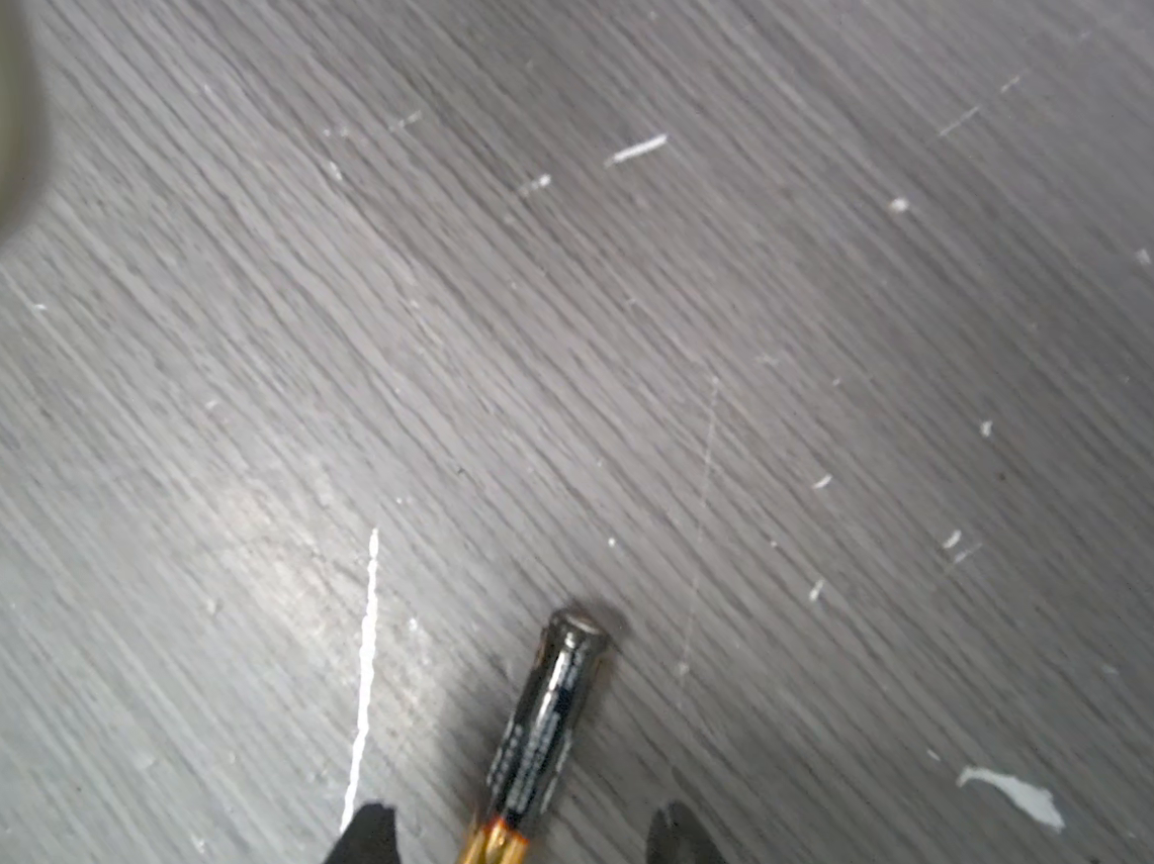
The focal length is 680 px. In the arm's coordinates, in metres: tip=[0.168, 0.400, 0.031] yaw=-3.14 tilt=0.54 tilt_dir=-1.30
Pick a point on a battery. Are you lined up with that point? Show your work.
Battery: at (573, 647)
Spot straight below the gripper: (529, 801)
Gap right in the image ≈ 0.007 m
Gap up in the image ≈ 0.022 m
Image right, in the arm's axes = (cos(yaw), sin(yaw)) = (cos(-3.14), sin(-3.14)) = (-1.000, -0.002)
Image up, in the arm's axes = (-sin(yaw), cos(yaw)) = (0.002, -1.000)
Move = gap right × image right + gap up × image up = 0.007 × (-1.000, -0.002) + 0.022 × (0.002, -1.000) = (-0.007, -0.022) m
Goal = tip + move = (0.168, 0.400) + (-0.007, -0.022) = (0.161, 0.378) m
Distance to move = √((-0.007)² + (-0.022)²) = 0.023 m
Lined up (within 0.02 m)? 0.023 ≥ 0.02, so no
